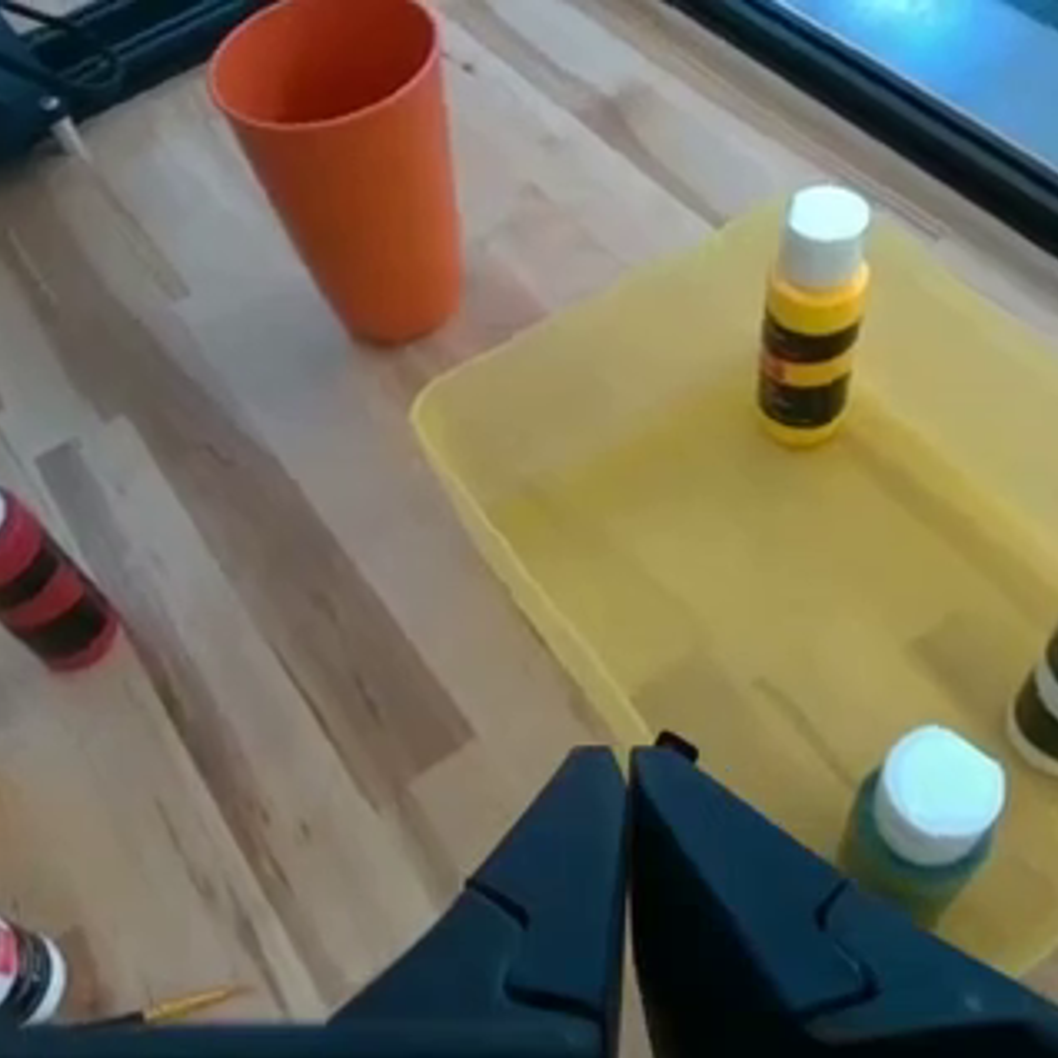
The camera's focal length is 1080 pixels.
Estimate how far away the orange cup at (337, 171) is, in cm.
40.0
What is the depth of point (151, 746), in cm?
39.1
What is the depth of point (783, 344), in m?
0.382
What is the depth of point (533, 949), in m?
0.064
